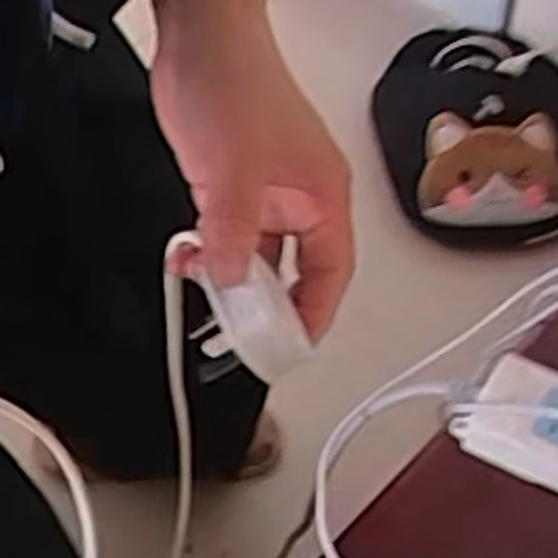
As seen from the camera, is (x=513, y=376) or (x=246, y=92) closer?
(x=246, y=92)

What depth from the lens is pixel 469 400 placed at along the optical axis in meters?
0.573

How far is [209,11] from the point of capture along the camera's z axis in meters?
0.422

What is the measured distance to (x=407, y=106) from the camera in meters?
1.426

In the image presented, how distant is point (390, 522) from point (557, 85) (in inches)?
38.90

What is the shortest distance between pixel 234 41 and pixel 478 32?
44.87 inches

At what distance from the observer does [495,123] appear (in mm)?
1326

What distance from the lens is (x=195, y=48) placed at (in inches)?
16.64

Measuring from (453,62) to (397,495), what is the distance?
0.976 metres

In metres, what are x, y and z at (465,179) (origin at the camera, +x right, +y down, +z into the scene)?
(0.243, -0.129, 1.328)

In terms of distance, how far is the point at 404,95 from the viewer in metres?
1.435

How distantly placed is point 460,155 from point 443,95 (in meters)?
0.120

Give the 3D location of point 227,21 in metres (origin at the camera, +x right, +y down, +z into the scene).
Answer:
(-0.021, -0.104, 0.420)

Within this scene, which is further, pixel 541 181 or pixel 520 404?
pixel 541 181

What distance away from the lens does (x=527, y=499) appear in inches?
21.18

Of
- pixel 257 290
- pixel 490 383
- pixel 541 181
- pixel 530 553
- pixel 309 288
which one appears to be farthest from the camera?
pixel 541 181

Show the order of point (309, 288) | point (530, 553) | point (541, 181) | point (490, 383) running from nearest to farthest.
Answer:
point (309, 288) < point (530, 553) < point (490, 383) < point (541, 181)

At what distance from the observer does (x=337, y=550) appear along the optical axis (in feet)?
1.754

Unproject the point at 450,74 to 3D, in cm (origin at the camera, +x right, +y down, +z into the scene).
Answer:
(23.6, -28.1, 141.3)

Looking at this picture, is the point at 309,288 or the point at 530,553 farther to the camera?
the point at 530,553

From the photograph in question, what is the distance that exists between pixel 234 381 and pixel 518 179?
53.8 centimetres

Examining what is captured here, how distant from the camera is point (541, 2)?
4.588ft

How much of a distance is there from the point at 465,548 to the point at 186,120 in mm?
265
